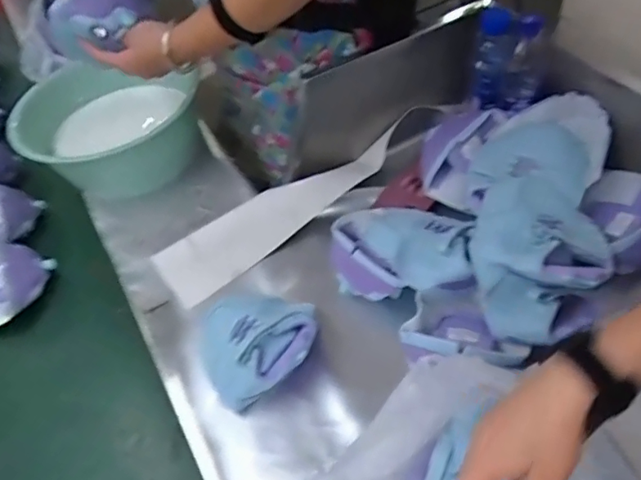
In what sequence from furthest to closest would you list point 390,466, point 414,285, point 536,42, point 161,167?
point 161,167
point 536,42
point 414,285
point 390,466

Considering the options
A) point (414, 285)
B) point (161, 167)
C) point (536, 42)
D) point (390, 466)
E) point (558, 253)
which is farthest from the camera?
point (161, 167)

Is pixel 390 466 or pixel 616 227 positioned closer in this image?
pixel 390 466

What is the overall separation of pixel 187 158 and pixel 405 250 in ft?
1.537

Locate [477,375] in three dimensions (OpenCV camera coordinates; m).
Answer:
(0.149, 0.129, 0.486)

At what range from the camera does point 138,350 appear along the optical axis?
749mm

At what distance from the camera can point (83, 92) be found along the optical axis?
3.193ft

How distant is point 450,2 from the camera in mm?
2478

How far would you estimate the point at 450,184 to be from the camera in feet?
2.471

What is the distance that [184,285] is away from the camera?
75.7cm

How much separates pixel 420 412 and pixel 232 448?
0.847ft

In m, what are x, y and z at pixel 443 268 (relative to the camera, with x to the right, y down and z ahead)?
(0.146, 0.034, 0.609)

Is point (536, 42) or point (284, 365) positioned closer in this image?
point (284, 365)

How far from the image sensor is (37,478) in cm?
66.3

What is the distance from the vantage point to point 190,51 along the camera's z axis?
0.679 metres

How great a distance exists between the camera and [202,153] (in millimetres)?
953

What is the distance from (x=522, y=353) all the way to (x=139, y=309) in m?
0.529

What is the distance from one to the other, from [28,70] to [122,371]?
833 mm

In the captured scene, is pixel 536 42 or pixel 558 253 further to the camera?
pixel 536 42

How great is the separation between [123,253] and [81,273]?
0.076 meters

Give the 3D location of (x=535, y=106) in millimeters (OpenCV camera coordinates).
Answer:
(299, -186, 716)

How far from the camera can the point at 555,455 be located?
1.067 feet

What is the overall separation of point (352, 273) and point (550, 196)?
0.870ft
